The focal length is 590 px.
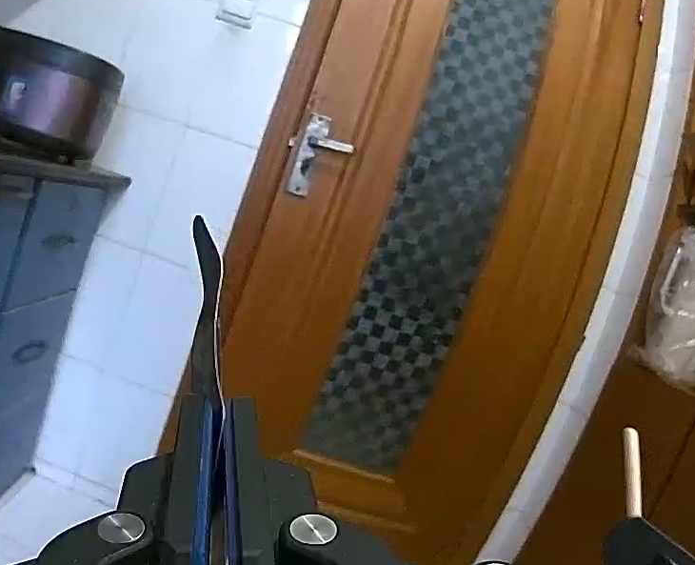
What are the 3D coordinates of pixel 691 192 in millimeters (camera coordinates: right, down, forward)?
(810, -190, 1185)

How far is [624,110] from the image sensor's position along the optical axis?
131.7 centimetres

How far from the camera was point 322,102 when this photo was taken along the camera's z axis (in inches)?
48.53

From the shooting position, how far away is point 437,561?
1398 mm

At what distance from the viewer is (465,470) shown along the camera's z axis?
137.6 centimetres

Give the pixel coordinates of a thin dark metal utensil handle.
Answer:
[207, 311]

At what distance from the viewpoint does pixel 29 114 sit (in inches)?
35.51

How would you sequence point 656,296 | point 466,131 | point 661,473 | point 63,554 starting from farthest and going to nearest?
point 466,131 → point 656,296 → point 661,473 → point 63,554

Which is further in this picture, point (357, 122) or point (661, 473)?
point (357, 122)

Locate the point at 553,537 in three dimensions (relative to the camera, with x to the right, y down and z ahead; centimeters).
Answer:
(48.6, 56.3, 118.3)

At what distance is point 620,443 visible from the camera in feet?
3.650

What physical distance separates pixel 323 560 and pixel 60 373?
138.5cm

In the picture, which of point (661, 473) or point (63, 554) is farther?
point (661, 473)

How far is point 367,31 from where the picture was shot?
1224 millimetres

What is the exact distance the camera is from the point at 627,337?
4.120ft

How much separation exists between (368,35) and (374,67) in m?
0.074

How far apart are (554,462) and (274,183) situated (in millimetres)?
943

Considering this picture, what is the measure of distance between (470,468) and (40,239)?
43.00 inches
